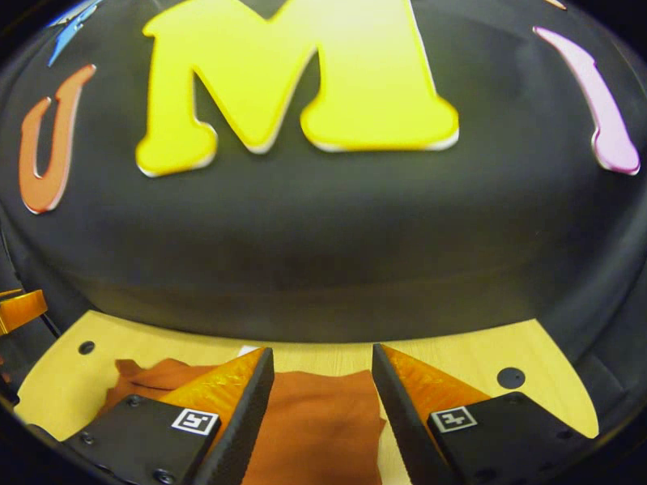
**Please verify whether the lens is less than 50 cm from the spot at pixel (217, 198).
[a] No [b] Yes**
b

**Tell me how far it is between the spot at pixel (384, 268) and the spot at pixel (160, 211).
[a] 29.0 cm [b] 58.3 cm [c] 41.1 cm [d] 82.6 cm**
a

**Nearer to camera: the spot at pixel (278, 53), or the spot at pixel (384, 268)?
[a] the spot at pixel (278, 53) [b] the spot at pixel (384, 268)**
a

